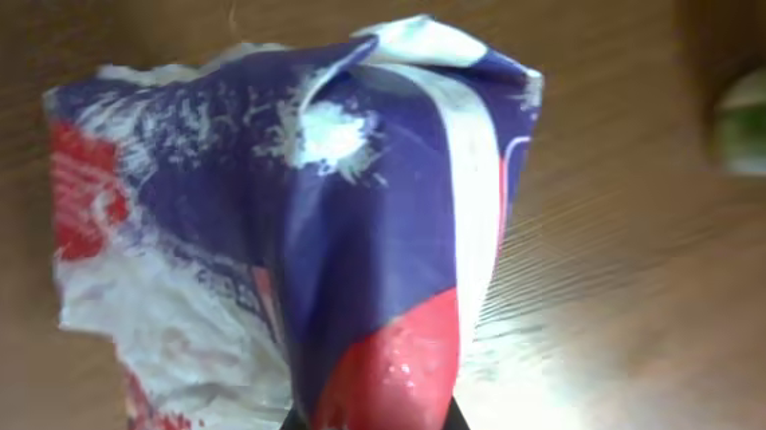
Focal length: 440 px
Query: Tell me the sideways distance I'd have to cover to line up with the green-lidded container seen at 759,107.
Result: 23.4 cm to the right.
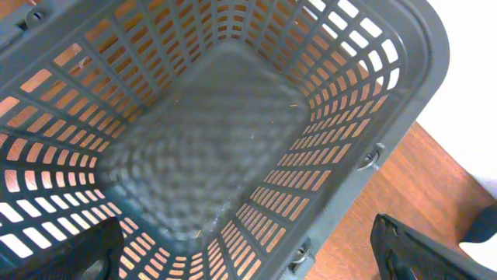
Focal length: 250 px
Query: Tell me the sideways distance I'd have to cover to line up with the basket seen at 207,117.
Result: 7.7 cm to the left.
